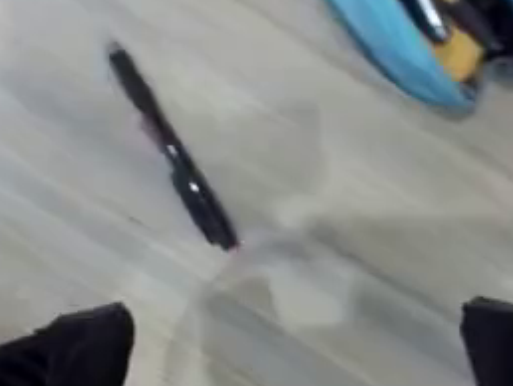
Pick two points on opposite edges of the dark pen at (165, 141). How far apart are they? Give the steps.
Real span ≈ 13.3 cm
Opposite edges: (110, 45), (229, 250)
Apparent span = √((229 − 110)² + (250 − 45)²) = 237 px
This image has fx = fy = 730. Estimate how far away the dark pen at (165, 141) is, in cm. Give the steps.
Depth = focal length × real span ÷ apparent span = 730 × 13.3 ÷ 237 = 41.0 cm
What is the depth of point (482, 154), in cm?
42.0
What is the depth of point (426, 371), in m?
0.433
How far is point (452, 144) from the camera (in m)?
0.420
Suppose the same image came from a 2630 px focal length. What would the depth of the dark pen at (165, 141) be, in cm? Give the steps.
Depth = focal length × real span ÷ apparent span = 2630 × 13.3 ÷ 237 = 147.6 cm
